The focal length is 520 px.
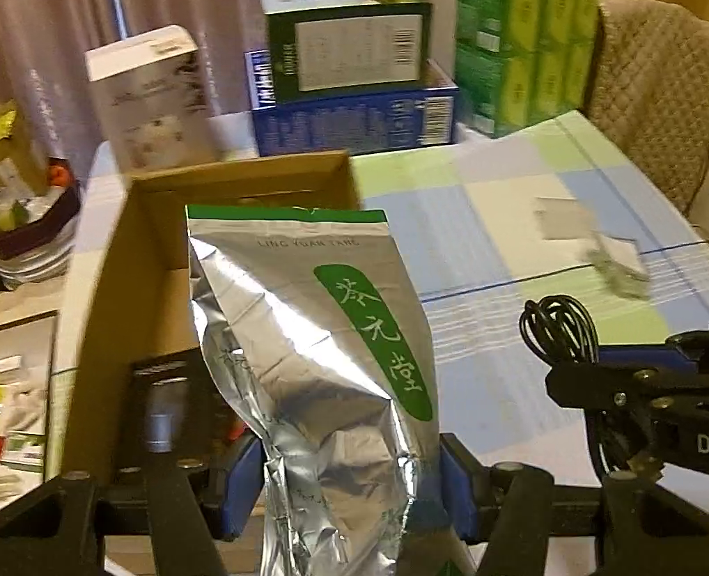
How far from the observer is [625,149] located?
0.932m

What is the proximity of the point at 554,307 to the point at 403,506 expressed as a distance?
0.412ft

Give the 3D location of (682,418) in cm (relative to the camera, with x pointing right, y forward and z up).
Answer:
(10.0, 13.2, -3.9)

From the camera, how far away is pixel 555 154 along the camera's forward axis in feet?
2.321

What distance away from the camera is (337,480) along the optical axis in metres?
0.130

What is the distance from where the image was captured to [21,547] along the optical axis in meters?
0.059

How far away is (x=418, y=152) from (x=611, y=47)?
1.466 ft

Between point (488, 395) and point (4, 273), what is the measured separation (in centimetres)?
113.8

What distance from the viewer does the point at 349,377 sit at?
137 millimetres

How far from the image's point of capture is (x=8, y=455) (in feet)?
2.097

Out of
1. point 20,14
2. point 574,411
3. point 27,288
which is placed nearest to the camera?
point 574,411

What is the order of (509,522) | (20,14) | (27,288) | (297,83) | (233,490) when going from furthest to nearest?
1. (20,14)
2. (27,288)
3. (297,83)
4. (233,490)
5. (509,522)

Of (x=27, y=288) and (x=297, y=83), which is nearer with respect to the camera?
(x=297, y=83)

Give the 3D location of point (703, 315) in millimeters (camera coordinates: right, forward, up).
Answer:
(397, 496, -26)

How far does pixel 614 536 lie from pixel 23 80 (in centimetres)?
179.2

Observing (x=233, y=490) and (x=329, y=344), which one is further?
(x=329, y=344)

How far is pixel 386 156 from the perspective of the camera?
695mm

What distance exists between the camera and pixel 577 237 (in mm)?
585

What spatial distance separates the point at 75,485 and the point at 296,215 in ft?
0.367

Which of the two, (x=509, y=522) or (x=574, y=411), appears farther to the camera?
(x=574, y=411)

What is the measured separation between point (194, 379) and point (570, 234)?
0.455 metres

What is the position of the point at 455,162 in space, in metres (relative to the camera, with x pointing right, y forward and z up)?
(0.137, 0.687, 0.172)

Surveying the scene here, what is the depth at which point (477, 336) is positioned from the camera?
1.597 feet
